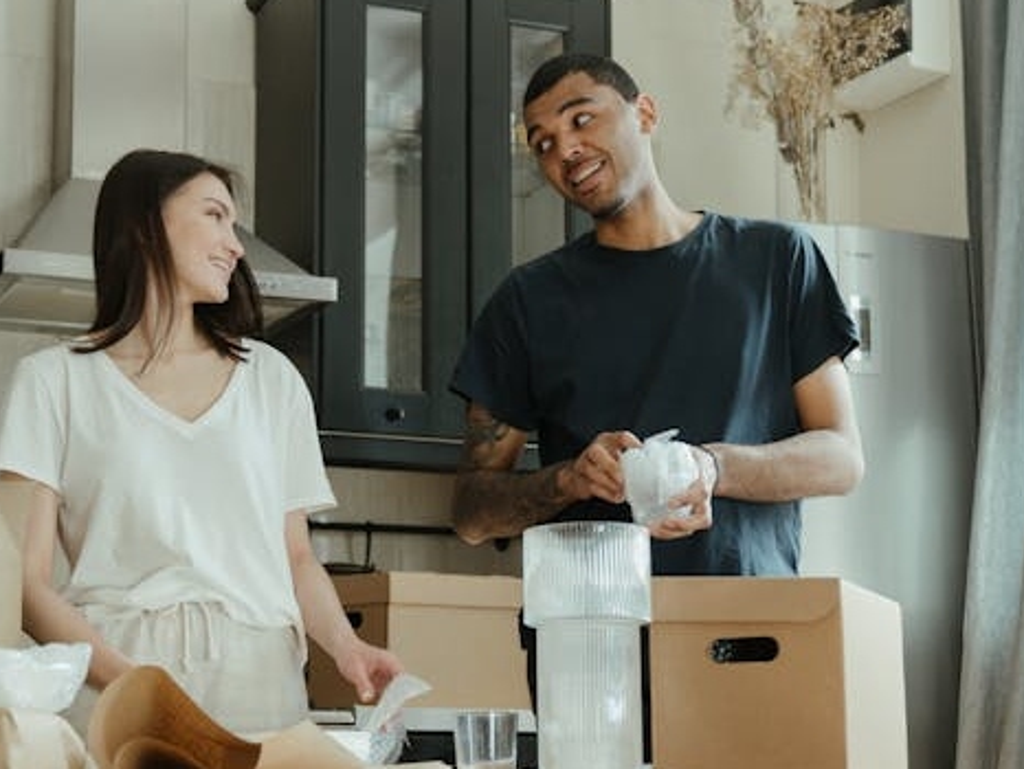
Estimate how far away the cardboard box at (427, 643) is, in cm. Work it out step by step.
Endpoints: (309, 655), (525, 657)
Actual span: about 37.8 cm
Apparent span = sqrt((525 - 309)^2 + (657 - 655)^2) = 216 px
Focal length: about 2110 px
Distance from the camera = focal length * actual span / apparent span = 2110 * 37.8 / 216 = 369.2 cm
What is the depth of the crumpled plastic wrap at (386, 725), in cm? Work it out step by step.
Endpoints: (428, 683), (360, 758)
Actual span: about 7.7 cm
Apparent span = sqrt((428 - 360)^2 + (758 - 683)^2) = 101 px
Distance from the camera = focal length * actual span / apparent span = 2110 * 7.7 / 101 = 160.9 cm
